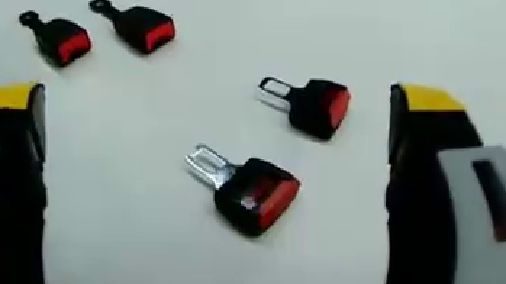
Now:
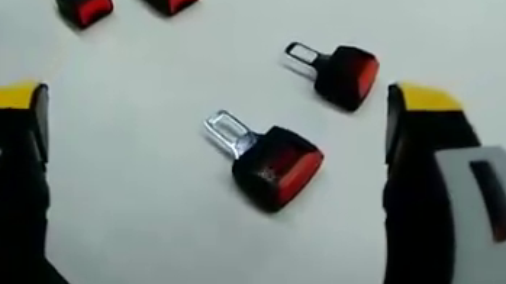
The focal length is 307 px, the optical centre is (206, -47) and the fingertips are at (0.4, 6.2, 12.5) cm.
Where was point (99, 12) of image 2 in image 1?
[78, 50]
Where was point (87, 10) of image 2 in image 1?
[66, 48]
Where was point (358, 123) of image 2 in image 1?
[333, 150]
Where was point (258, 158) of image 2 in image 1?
[238, 188]
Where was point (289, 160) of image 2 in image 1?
[267, 188]
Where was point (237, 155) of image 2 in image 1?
[217, 186]
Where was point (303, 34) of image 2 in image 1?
[277, 68]
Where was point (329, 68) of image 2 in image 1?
[302, 101]
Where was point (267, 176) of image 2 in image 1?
[247, 203]
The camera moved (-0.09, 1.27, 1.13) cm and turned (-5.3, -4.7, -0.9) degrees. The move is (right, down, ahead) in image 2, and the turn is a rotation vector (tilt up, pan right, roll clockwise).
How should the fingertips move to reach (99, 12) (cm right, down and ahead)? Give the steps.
Match in image 1: (78, 50)
Lens distortion: too large to triangulate
Depth ≈ 32.7 cm
Right of the camera ≈ -12.1 cm
Down from the camera ≈ 6.6 cm
Offset = (right, down, depth) - fingertips = (-12.1, 6.6, 32.7) - (0.4, 6.2, 12.5) = (-12.5, 0.4, 20.2) cm
Between the fingers? no
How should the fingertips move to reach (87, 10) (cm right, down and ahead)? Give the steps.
Match in image 1: (66, 48)
Lens distortion: too large to triangulate
Depth ≈ 31.5 cm
Right of the camera ≈ -13.0 cm
Down from the camera ≈ 6.3 cm
Offset = (right, down, depth) - fingertips = (-13.0, 6.3, 31.5) - (0.4, 6.2, 12.5) = (-13.4, 0.1, 19.0) cm
Between the fingers? no
